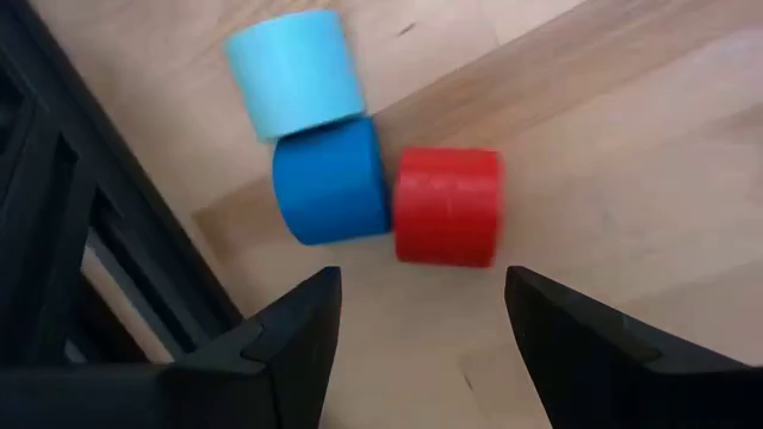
Q1. Please provide the camera-relative position of the red cylinder as an (x, y, z) triple in millimetres, using the convention x right, y down, z forward.
A1. 17, -8, 105

